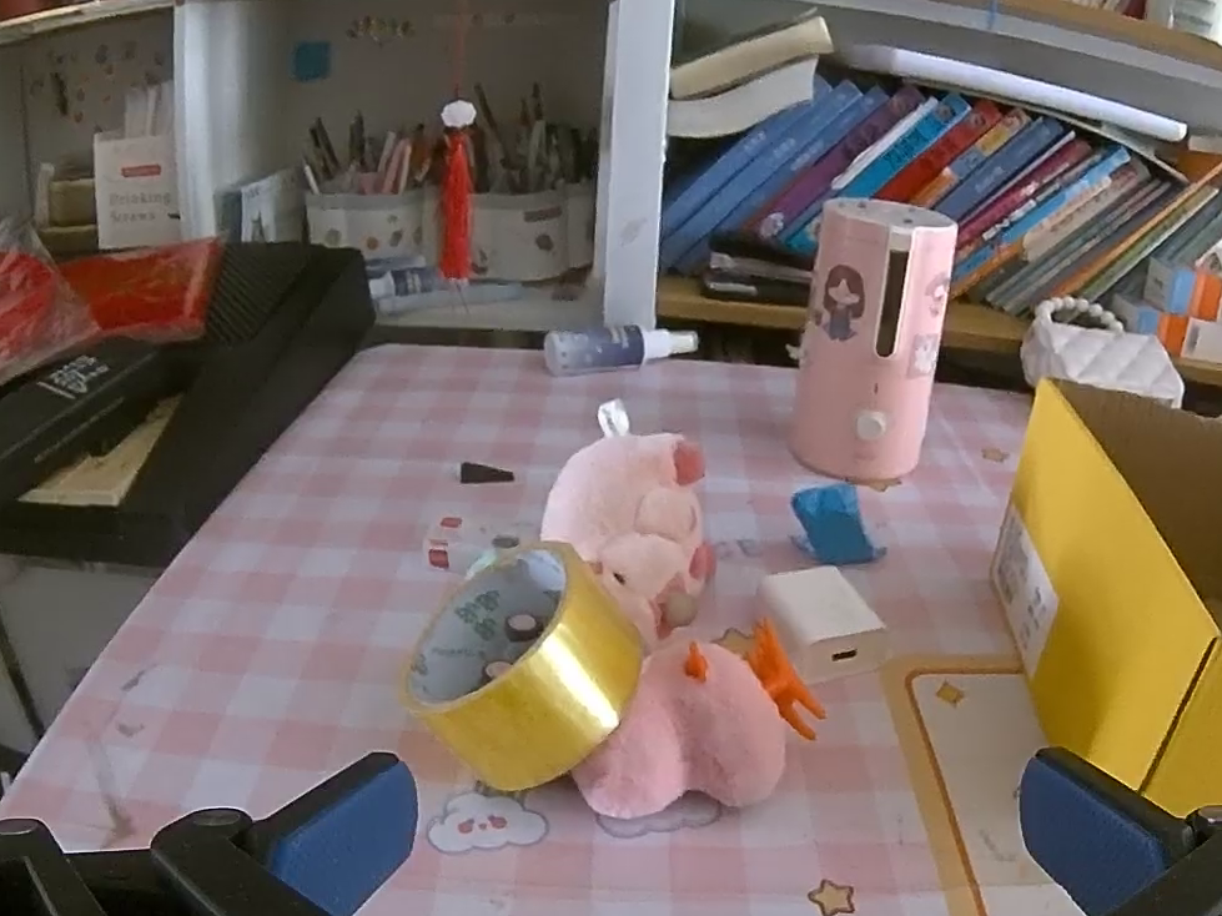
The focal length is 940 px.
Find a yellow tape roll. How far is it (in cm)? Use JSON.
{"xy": [528, 669], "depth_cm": 29.3}
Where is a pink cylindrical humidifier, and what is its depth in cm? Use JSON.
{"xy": [875, 342], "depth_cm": 53.0}
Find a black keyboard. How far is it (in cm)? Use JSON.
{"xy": [220, 398], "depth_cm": 53.5}
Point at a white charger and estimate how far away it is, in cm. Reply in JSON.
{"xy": [825, 625], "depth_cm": 40.4}
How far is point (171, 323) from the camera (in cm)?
58.2
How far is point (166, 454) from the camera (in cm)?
49.4
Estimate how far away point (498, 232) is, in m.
0.835
